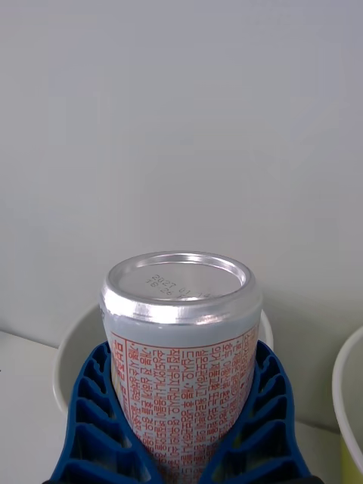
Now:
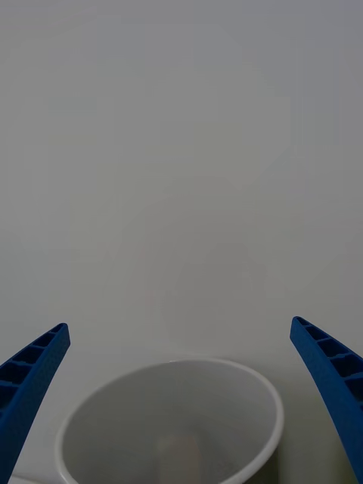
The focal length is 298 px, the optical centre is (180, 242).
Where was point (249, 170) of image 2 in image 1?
[258, 61]
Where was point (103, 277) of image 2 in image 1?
[84, 194]
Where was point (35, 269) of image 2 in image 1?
[10, 182]
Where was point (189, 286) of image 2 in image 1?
[178, 210]
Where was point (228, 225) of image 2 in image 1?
[224, 140]
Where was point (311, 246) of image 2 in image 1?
[327, 174]
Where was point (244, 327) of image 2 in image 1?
[238, 256]
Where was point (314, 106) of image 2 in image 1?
out of view
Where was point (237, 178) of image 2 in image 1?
[239, 73]
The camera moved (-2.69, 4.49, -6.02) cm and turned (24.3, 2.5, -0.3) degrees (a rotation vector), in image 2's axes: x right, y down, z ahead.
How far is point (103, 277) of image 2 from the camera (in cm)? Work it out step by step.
Match in image 1: (84, 194)
Lens distortion: small
Without the rotation = (84, 194) rotated by (-24.3, -2.5, 0.3) degrees = (67, 322)
Disparity in y = 322 − 277 = 45 px
Pixels from centre = 322 − 242 = 80 px
Depth = (focal length × move down − pixels from centre × move ahead) / disparity = (298 × 4.49 − 80 × (-6.02)) / 45 = (1338.02 − (-481.6)) / 45 = 1819.62 / 45 = 40.4 cm
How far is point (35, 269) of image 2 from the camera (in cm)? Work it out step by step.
Match in image 1: (10, 182)
Lens distortion: small
Without the rotation = (10, 182) rotated by (-24.3, -2.5, 0.3) degrees = (-9, 309)
Disparity in x = -9 − 35 = -44 px
Pixels from centre = -9 − 180 = -189 px
Depth = (focal length × move right − pixels from centre × move ahead) / disparity = (298 × (-2.69) − (-189) × (-6.02)) / (-44) = (-801.62 − 1137.78) / (-44) = -1939.4 / (-44) = 44.1 cm
